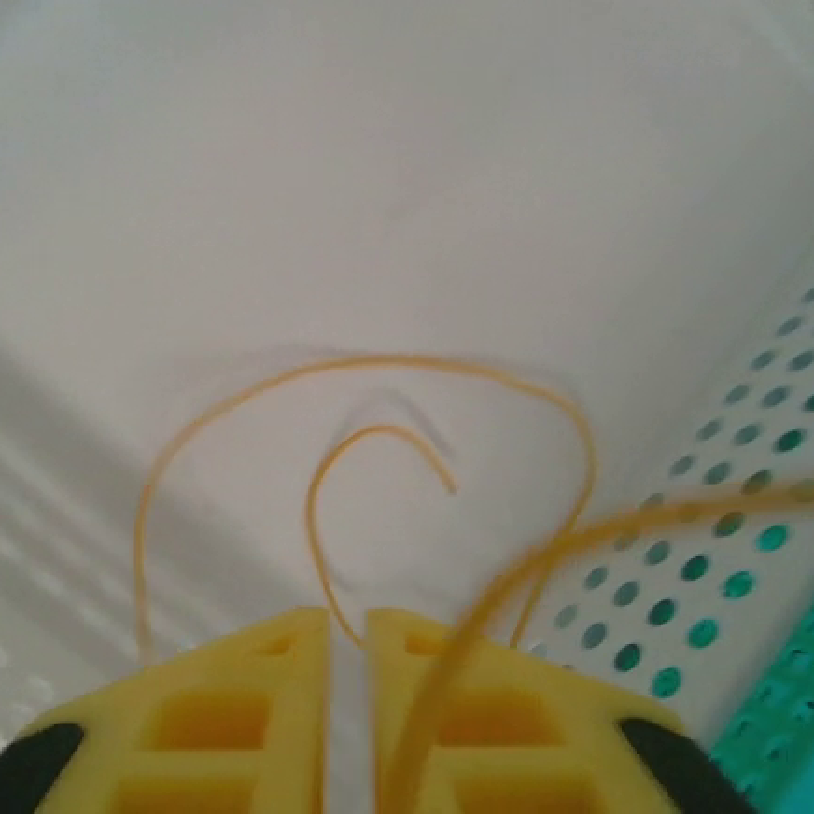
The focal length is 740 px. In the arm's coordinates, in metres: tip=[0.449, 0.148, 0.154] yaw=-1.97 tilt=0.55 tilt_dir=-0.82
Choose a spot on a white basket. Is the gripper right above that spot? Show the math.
White basket: at (583, 152)
Where the gripper would land: (240, 508)
Error right in the image ~ 0.109 m
Error up in the image ~ 0.111 m
Image right, in the arm's axes = (cos(yaw), sin(yaw)) = (cos(-1.97), sin(-1.97)) = (-0.389, -0.921)
Image up, in the arm's axes = (-sin(yaw), cos(yaw)) = (0.921, -0.389)
Move = error right * image right + error up * image up = 0.109 * (-0.389, -0.921) + 0.111 * (0.921, -0.389) = (0.060, -0.144) m
New position = tip + move = (0.449, 0.148) + (0.060, -0.144) = (0.509, 0.004) m
Distance to move = sqrt(0.060**2 + (-0.144)**2) = 0.156 m
Lined up (within 0.02 m)? 0.156 >= 0.02, so no
